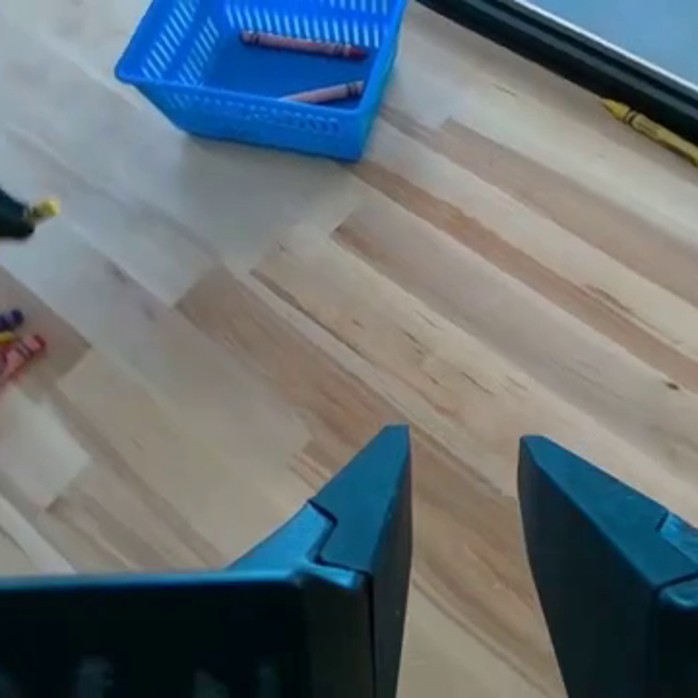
If I slice the image with a vertical cut through the gripper, which piece, left or right, would contain the purple crayon?
=> Left.
Between the purple crayon and the image centre, which has the smaller pixel x-coordinate, the centre or the object?
=> The object.
Is less or more of the blue basket @ (208,94) found on the photo's right half than on its left half?
=> Less.
